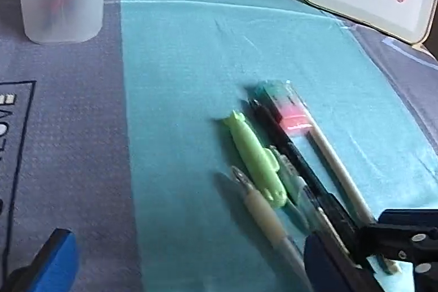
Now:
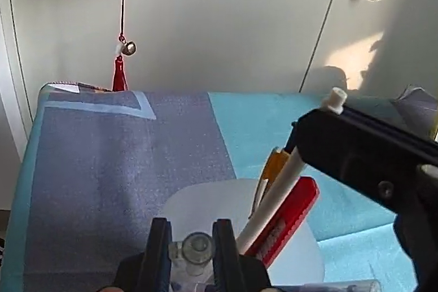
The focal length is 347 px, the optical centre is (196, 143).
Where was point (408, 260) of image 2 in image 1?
[266, 29]
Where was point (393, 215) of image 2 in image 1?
[254, 7]
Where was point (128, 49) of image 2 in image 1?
out of view
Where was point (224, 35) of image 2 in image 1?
out of view
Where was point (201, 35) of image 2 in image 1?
out of view
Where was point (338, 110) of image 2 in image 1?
moved
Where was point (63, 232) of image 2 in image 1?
out of view
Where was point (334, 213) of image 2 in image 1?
out of view
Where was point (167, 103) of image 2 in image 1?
out of view
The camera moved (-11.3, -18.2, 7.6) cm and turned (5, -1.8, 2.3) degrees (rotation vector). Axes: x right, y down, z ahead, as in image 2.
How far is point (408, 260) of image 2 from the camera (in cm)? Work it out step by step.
In image 1: (266, 29)
Lens distortion: too large to triangulate
Estimated depth ~ 24.2 cm
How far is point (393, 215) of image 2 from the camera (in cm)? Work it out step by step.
In image 1: (254, 7)
Lens distortion: too large to triangulate
Estimated depth ~ 27.6 cm
